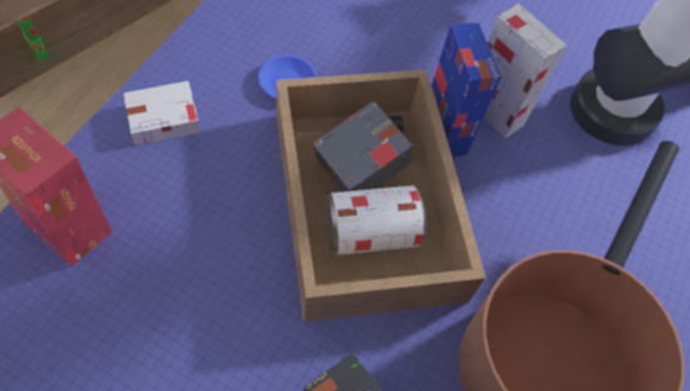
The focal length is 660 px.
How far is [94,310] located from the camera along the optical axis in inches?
29.41

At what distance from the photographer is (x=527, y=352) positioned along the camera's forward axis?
0.765 m

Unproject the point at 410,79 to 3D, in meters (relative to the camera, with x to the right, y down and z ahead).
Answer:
(0.086, -0.153, 0.870)

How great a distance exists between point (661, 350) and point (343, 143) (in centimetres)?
42.1

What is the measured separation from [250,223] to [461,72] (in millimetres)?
316

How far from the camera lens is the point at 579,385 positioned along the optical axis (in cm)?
75.1

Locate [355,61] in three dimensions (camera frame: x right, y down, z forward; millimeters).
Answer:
(15, -198, 972)

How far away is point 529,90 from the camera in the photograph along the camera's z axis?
0.835m

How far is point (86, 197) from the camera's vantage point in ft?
2.331

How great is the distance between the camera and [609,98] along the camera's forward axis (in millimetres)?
906

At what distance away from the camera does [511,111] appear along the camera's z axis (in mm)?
882

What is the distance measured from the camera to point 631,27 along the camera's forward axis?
83.5cm
